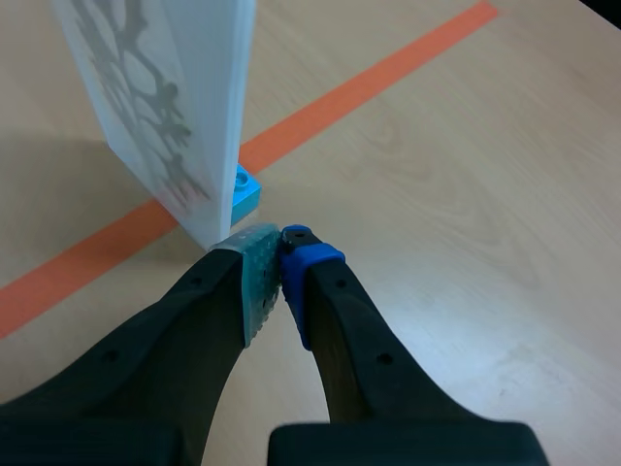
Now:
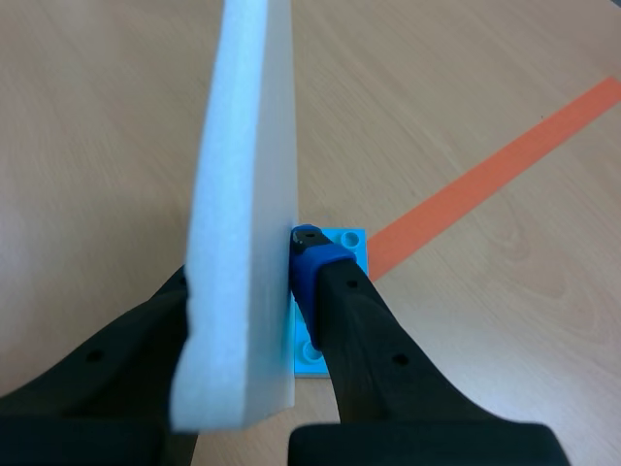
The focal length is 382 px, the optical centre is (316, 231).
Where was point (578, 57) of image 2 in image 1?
out of view
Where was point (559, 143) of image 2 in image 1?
[434, 55]
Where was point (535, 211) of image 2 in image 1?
[408, 111]
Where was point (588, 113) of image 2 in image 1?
[462, 30]
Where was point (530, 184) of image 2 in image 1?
[405, 90]
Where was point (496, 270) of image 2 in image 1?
[370, 160]
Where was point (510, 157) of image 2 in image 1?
[387, 68]
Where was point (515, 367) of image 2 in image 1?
[385, 237]
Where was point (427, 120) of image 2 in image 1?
[309, 40]
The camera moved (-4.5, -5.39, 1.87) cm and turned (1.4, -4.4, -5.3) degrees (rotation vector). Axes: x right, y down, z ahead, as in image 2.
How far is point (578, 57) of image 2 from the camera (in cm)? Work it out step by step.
Match in image 1: out of view, so can't triangulate
Depth by eye ≈ 29.9 cm
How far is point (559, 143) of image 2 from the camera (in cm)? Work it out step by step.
Match in image 1: (434, 55)
Lens distortion: small
Without the rotation = (434, 55) rotated by (-1.4, 4.4, 5.3) degrees = (481, 74)
Disparity in x = 481 − 559 = -78 px
Pixels from centre = 481 − 316 = 165 px
Depth = (focal length × move right − pixels from centre × move ahead) ÷ disparity = (382 × (-4.5) − 165 × 1.87) ÷ (-78) = (-1719 − 308.55) ÷ (-78) = -2027.55 ÷ (-78) = 26.0 cm
